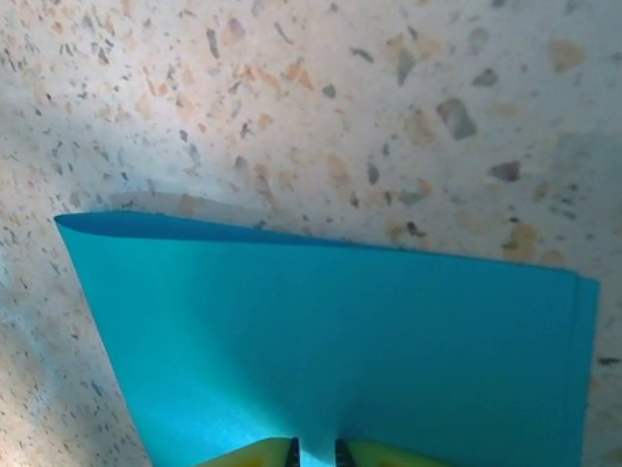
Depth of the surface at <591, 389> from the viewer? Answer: Depth: 60 millimetres.
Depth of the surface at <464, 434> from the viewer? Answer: Depth: 71 millimetres.
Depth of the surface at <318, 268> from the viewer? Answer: Depth: 75 millimetres.
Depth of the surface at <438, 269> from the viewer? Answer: Depth: 65 millimetres.
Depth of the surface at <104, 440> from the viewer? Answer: Depth: 154 millimetres.
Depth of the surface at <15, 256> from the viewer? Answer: Depth: 140 millimetres.
